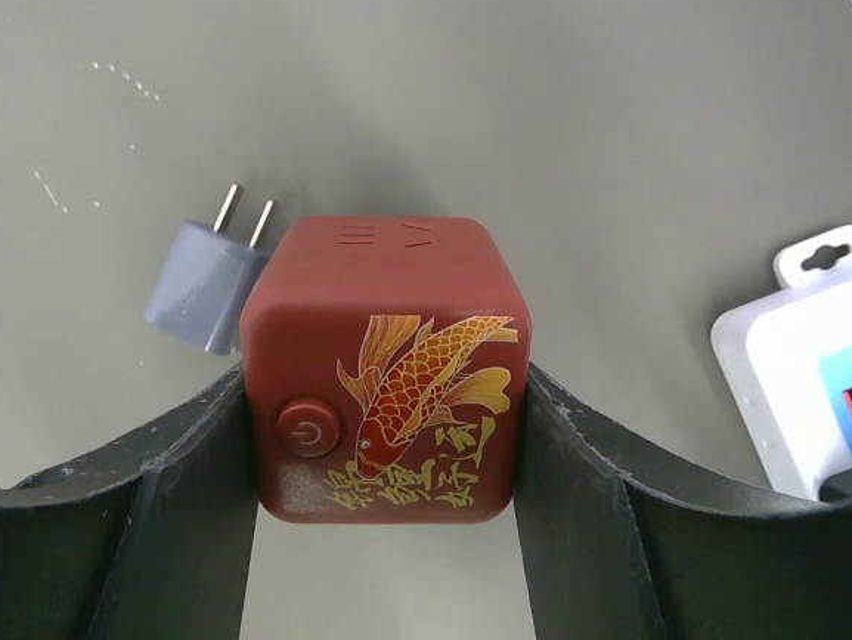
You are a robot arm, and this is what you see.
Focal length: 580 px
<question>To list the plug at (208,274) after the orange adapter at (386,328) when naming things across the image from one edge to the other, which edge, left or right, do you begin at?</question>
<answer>Right</answer>
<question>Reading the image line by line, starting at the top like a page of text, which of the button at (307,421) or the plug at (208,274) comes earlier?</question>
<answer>The plug</answer>
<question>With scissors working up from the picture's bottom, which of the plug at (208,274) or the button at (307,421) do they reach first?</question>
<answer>The button</answer>
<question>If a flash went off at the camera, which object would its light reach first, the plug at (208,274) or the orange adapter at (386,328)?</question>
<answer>The orange adapter</answer>
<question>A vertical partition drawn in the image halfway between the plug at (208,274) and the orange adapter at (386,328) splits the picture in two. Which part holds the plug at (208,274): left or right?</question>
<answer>Left</answer>
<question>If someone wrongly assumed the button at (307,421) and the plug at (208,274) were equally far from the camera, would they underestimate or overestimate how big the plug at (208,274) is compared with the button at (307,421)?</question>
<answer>Underestimate</answer>
